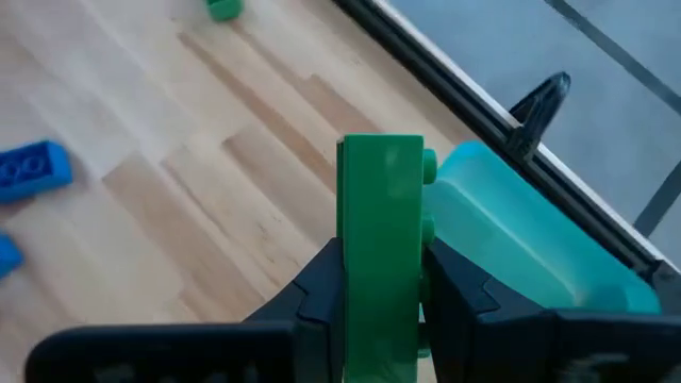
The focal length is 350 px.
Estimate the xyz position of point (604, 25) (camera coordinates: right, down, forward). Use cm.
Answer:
(114.3, -74.4, 151.7)

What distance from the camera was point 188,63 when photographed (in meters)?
0.325

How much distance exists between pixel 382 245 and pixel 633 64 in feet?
6.397

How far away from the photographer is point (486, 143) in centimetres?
33.8

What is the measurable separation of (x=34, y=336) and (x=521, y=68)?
162.1 centimetres

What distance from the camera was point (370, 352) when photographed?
87mm

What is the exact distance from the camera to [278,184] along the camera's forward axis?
0.305 m

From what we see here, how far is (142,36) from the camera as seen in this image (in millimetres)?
326

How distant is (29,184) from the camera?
0.265m

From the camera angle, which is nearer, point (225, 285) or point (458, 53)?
point (225, 285)

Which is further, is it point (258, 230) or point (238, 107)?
point (238, 107)

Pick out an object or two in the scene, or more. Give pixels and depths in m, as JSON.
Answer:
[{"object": "green bin", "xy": [533, 239], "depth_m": 0.310}, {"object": "upright green block", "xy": [380, 222], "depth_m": 0.085}]

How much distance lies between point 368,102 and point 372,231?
26.8 cm

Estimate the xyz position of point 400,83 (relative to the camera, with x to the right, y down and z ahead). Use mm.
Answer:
(53, -109, 344)

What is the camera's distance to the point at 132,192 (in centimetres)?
29.0

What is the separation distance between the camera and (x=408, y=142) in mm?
84

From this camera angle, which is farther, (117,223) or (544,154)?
(544,154)

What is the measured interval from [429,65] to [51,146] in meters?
0.335
